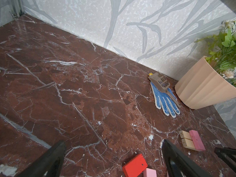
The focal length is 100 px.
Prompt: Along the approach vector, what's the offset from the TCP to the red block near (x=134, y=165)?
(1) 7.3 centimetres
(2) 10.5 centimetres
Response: (1)

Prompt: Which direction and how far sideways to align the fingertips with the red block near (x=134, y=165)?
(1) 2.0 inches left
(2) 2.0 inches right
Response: (2)

